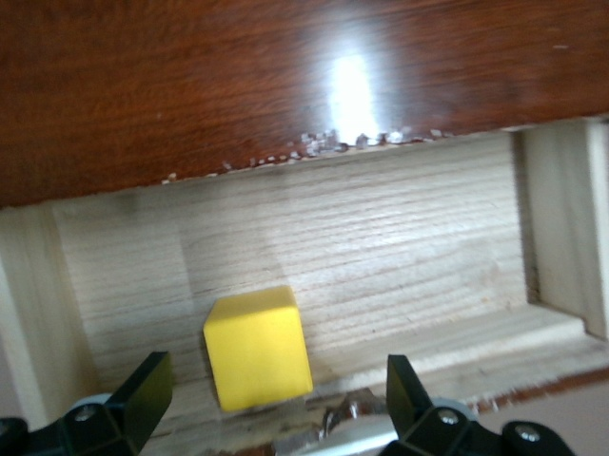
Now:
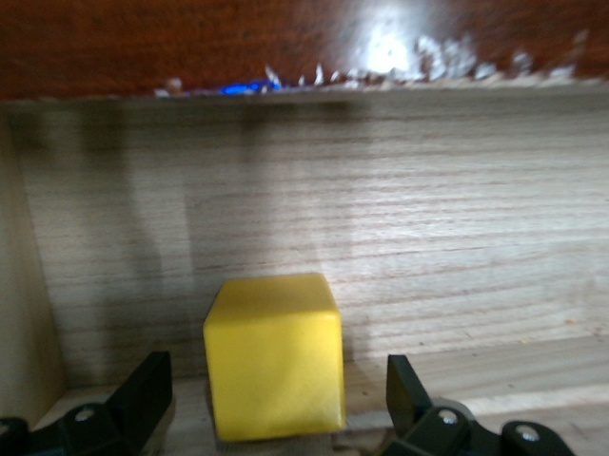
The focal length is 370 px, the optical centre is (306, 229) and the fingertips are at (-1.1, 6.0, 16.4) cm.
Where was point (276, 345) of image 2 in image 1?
[256, 333]
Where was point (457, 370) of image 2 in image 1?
[400, 346]
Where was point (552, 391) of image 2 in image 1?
[466, 349]
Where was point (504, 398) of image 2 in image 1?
[432, 359]
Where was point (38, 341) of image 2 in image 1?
[80, 362]
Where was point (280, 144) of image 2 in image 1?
[246, 194]
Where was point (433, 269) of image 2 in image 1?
[373, 272]
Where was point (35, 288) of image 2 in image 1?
[75, 321]
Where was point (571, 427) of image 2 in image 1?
[478, 372]
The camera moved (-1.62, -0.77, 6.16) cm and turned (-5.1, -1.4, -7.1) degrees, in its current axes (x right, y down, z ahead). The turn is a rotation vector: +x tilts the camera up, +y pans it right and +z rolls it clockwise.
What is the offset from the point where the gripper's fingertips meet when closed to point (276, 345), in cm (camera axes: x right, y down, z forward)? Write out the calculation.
In image 1: (256, 333)
Lens distortion: small
Without the rotation = (256, 333) rotated by (5.1, 1.4, 7.1) degrees = (256, 292)
Disparity in y = 292 - 345 = -53 px
Pixels from centre = 292 - 229 = 63 px
Depth = (focal length * move down - pixels from centre * move ahead) / disparity = (370 * (-0.77) - 63 * 6.16) / (-53) = (-284.9 - 388.08) / (-53) = -672.98 / (-53) = 12.7 cm
Right of the camera = (x - centre x) * depth / focal length = (276 - 306) * 12.7 / 370 = -1.0 cm
Down from the camera = (y - centre y) * depth / focal length = (345 - 229) * 12.7 / 370 = 4.0 cm
Offset = (right, down, depth) - fingertips = (-1.0, 4.0, 12.7) - (-1.1, 6.0, 16.4) = (0.1, -2.0, -3.7) cm
Between the fingers? no
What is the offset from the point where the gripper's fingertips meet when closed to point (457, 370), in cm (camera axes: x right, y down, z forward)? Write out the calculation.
In image 1: (400, 346)
Lens distortion: small
Without the rotation = (400, 346) rotated by (5.1, 1.4, 7.1) degrees = (394, 322)
Disparity in x = 394 - 457 = -63 px
Pixels from centre = 394 - 306 = 88 px
Depth = (focal length * move right - pixels from centre * move ahead) / disparity = (370 * (-1.62) - 88 * 6.16) / (-63) = (-599.4 - 542.08) / (-63) = -1141.48 / (-63) = 18.1 cm
Right of the camera = (x - centre x) * depth / focal length = (457 - 306) * 18.1 / 370 = 7.4 cm
Down from the camera = (y - centre y) * depth / focal length = (370 - 229) * 18.1 / 370 = 6.9 cm
Offset = (right, down, depth) - fingertips = (7.4, 6.9, 18.1) - (-1.1, 6.0, 16.4) = (8.5, 0.9, 1.7) cm
Between the fingers? no
